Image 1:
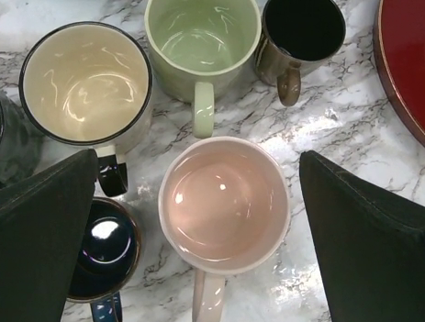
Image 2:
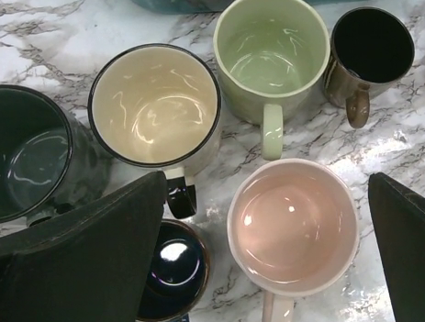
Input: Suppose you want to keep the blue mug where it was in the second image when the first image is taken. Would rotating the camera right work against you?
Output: Yes.
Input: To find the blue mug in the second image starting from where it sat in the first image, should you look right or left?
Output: Right.
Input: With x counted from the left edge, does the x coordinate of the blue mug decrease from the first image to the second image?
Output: No.
